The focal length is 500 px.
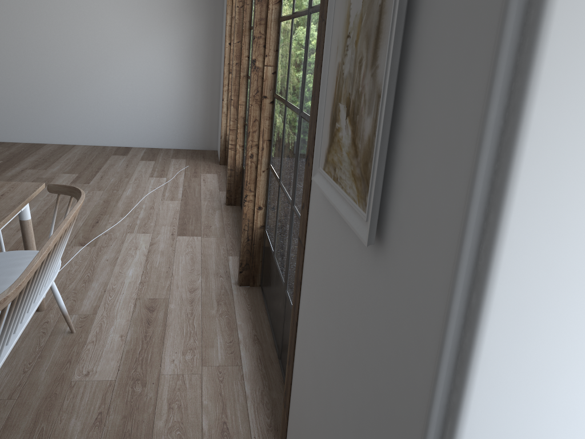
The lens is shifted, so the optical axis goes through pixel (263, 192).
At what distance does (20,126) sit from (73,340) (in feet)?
18.0

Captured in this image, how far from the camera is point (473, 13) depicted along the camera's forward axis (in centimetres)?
58

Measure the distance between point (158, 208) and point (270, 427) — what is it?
9.83 feet

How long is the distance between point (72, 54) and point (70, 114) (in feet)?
2.75

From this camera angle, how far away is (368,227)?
2.72ft

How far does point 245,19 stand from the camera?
4.58 metres

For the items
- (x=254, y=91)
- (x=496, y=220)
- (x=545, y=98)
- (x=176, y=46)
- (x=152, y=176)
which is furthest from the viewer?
(x=176, y=46)

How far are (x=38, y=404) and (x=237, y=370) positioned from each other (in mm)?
902

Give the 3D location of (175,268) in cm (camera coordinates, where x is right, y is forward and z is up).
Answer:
(-62, 357, -54)

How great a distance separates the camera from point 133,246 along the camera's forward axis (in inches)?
154

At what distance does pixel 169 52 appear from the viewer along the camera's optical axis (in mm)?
7183

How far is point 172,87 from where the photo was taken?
7325mm

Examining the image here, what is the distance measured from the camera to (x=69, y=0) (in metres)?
6.84

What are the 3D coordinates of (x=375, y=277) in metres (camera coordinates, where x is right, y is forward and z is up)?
(0.19, 0.87, -0.15)

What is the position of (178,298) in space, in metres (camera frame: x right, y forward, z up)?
(-0.53, 3.16, -0.66)

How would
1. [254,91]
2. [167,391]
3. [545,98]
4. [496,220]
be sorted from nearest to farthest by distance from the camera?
[545,98] < [496,220] < [167,391] < [254,91]

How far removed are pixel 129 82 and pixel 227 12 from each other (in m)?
1.90

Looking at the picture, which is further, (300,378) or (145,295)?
(145,295)

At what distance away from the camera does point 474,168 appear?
0.54 metres

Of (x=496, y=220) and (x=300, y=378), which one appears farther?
(x=300, y=378)

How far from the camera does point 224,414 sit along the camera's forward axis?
220 cm

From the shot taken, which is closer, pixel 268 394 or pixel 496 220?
pixel 496 220

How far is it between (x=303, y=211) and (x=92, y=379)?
1541 millimetres
